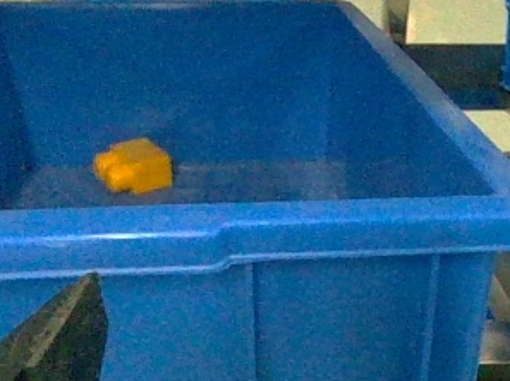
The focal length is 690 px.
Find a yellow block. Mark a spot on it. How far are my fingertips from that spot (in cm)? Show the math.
Where the fingertips would meet: pixel (385, 310), depth ≈ 10.0 cm
Yellow block: pixel (134, 165), depth ≈ 63.3 cm
Ahead = object depth - fingertip depth = 63.3 - 10.0 = 53.3 cm
Right of the fingertips ≈ -18.3 cm
Down from the fingertips ≈ -1.2 cm
Distance = √(ahead² + right² + down²) = √(53.3² + (-18.3)² + (-1.2)²) = 56.4 cm
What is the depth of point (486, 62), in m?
1.140
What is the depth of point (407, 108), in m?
0.380
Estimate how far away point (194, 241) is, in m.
0.217
